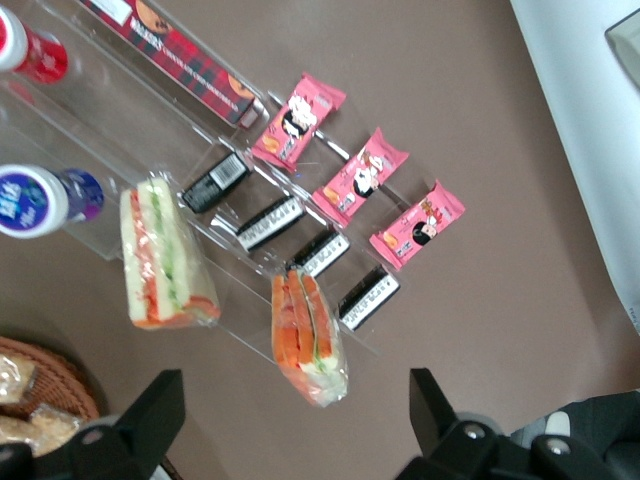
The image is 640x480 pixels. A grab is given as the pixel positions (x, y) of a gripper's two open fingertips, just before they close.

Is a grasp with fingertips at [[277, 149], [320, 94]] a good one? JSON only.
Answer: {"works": false, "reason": "too_narrow"}

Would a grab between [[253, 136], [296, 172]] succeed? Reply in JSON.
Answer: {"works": false, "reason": "off_balance"}

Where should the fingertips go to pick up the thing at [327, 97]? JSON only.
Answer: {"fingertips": [[275, 107], [320, 141]]}

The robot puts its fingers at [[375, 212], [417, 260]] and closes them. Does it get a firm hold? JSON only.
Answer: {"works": true}

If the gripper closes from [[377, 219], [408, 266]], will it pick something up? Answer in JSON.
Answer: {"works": true}

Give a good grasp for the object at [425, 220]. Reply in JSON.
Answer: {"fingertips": [[393, 196], [431, 247]]}

